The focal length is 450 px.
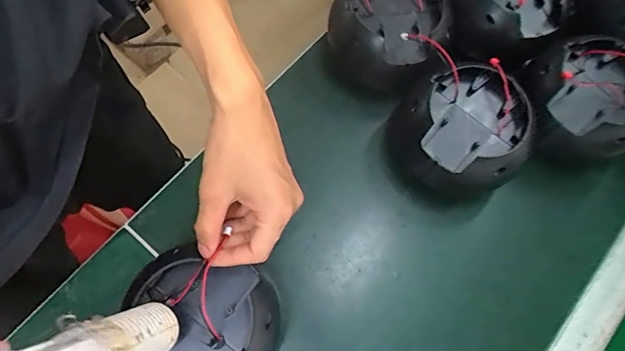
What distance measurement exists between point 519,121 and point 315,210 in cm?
21.9

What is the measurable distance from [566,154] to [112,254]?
47.0 centimetres

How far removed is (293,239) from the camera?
1.532 feet

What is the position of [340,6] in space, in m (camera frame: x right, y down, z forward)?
(0.030, -0.180, 0.478)

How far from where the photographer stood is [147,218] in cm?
46.1

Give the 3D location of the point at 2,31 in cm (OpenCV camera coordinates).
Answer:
(-14.6, -6.8, 21.1)

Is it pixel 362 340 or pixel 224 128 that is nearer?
pixel 224 128

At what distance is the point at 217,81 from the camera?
0.312 m

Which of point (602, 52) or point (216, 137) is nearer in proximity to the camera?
point (216, 137)

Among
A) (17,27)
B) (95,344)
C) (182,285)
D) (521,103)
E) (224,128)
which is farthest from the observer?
(521,103)

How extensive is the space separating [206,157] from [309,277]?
188 mm

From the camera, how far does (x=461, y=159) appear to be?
41.4 centimetres

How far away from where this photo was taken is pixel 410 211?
46.7cm

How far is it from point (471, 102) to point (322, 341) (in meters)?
0.276

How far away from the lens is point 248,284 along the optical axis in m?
0.369

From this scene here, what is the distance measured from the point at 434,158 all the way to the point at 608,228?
20.7 cm

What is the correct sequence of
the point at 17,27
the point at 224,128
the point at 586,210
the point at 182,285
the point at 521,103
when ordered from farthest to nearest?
the point at 586,210
the point at 521,103
the point at 182,285
the point at 224,128
the point at 17,27

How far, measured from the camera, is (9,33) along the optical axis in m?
0.213

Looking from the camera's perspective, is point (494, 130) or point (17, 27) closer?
point (17, 27)

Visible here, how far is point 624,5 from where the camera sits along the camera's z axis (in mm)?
445

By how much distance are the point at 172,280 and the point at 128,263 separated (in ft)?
0.367

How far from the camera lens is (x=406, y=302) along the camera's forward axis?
1.467 feet

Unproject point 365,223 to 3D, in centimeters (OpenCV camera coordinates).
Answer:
(5.5, 5.0, 46.7)
